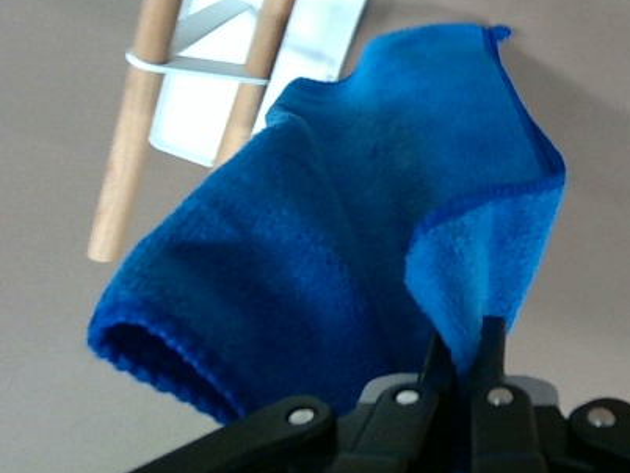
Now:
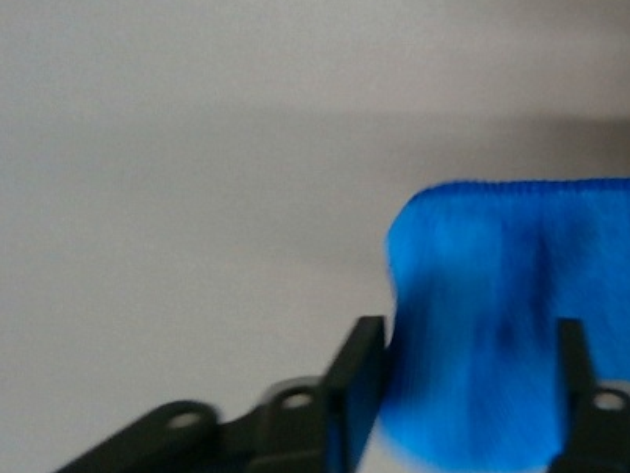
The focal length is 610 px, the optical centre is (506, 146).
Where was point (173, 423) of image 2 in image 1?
on the gripper
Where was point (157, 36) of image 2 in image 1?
out of view
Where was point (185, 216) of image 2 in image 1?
out of view
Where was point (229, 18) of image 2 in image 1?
out of view
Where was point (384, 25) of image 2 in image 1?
out of view
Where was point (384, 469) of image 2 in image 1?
out of view
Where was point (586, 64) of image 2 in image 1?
out of view
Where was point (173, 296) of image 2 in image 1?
out of view
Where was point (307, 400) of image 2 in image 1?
on the gripper
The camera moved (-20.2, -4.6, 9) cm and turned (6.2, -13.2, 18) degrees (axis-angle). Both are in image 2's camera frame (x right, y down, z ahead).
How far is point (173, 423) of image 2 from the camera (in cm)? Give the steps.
Match in image 1: it moves with the camera, so can't triangulate
Estimated depth ≈ 10.7 cm
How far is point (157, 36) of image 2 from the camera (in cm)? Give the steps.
Match in image 1: out of view, so can't triangulate
Estimated depth ≈ 32.9 cm
